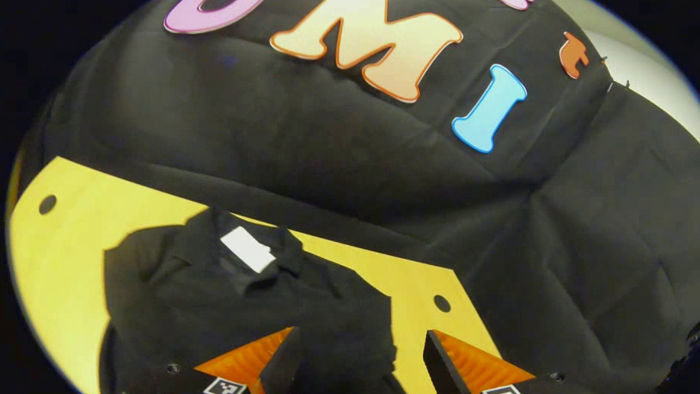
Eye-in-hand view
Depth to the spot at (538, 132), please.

52.7cm.

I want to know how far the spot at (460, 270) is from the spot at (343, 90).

79.9cm.

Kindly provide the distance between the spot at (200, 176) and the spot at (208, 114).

17.0cm.

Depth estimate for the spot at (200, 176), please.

50.4cm.

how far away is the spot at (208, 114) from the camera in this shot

42.9cm.

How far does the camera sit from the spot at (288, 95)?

45.2cm.

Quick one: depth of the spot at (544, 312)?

55.3cm.

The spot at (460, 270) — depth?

81.4cm.

